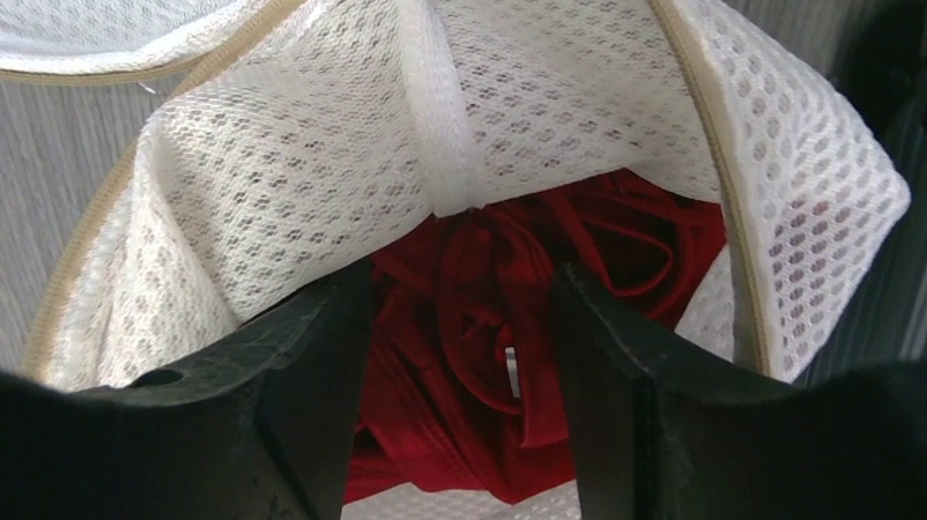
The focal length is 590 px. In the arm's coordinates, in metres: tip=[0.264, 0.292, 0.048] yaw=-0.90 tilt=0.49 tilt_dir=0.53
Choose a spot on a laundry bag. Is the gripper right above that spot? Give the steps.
Laundry bag: at (447, 53)
Where the gripper would land: (459, 273)
Gap right in the image ≈ -0.004 m
Gap up in the image ≈ 0.059 m
Image right, in the arm's axes = (cos(yaw), sin(yaw)) = (cos(-0.90), sin(-0.90)) = (0.622, -0.783)
Image up, in the arm's axes = (-sin(yaw), cos(yaw)) = (0.783, 0.622)
Move = gap right × image right + gap up × image up = -0.004 × (0.622, -0.783) + 0.059 × (0.783, 0.622) = (0.044, 0.040) m
Goal = tip + move = (0.264, 0.292) + (0.044, 0.040) = (0.308, 0.332) m
Distance to move = √(0.044² + 0.040²) = 0.059 m
Lined up (within 0.02 m)? 0.059 ≥ 0.02, so no
